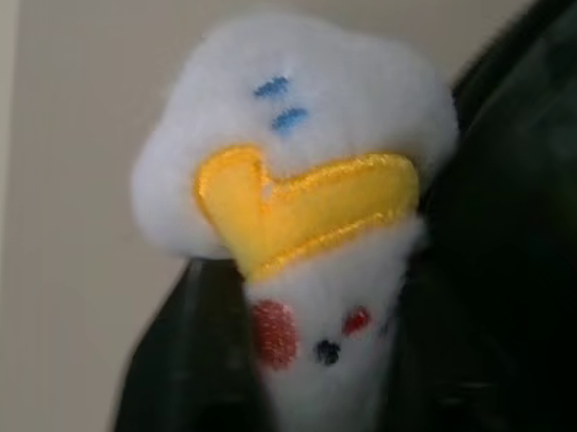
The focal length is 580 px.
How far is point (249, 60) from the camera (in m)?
0.079
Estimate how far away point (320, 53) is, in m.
0.079
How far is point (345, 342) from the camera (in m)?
0.070
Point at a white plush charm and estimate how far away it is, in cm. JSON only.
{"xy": [304, 131], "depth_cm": 7.3}
